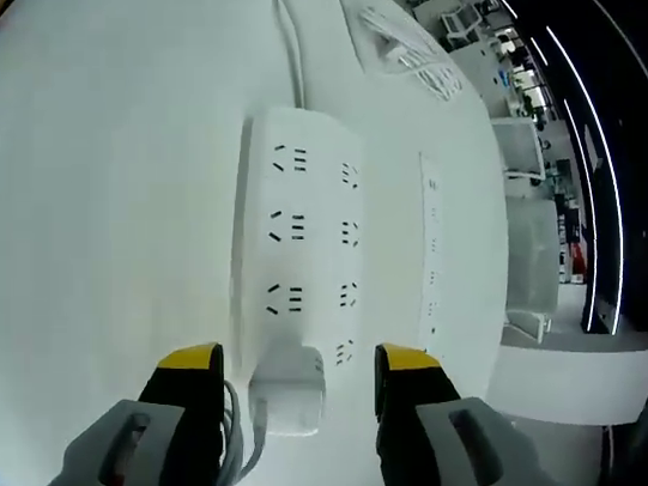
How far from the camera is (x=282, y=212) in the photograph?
16.0 cm

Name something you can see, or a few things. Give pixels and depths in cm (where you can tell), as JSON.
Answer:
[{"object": "power strip", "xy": [298, 240], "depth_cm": 16.3}, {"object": "charger", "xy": [286, 387]}]

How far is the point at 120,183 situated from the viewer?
119 millimetres

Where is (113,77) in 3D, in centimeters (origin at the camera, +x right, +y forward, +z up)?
(-14.9, 10.4, 12.2)

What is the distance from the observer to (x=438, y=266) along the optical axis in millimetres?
332

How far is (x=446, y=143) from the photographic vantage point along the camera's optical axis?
1.236 ft

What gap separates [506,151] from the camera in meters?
1.23

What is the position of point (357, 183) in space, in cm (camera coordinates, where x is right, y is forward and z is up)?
(2.8, 20.7, 4.9)

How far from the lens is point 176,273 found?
14.3 cm

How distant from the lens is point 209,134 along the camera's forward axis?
157mm

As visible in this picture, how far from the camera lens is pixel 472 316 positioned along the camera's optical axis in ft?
1.44

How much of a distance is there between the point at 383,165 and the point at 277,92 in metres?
0.14

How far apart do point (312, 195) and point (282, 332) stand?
93 mm

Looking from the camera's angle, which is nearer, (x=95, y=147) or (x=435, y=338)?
(x=95, y=147)

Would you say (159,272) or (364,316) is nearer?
(159,272)

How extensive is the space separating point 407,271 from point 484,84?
2576 millimetres
